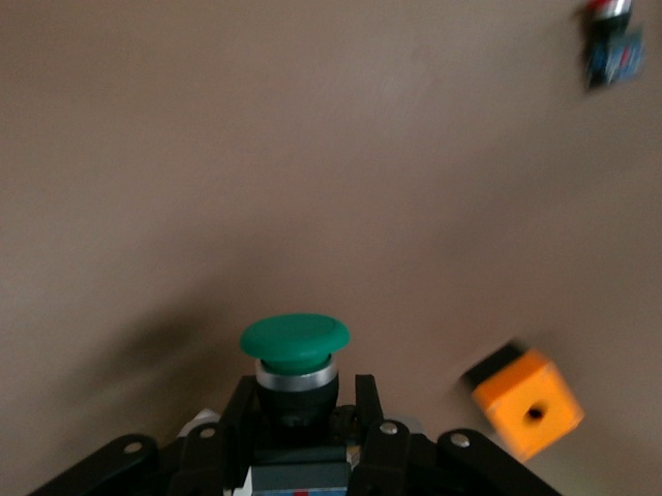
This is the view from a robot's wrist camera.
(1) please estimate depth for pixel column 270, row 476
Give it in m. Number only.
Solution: 0.131
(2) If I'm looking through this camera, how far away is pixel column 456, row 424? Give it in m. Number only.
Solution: 0.458
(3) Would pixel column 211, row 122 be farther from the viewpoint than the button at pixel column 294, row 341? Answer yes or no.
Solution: Yes.
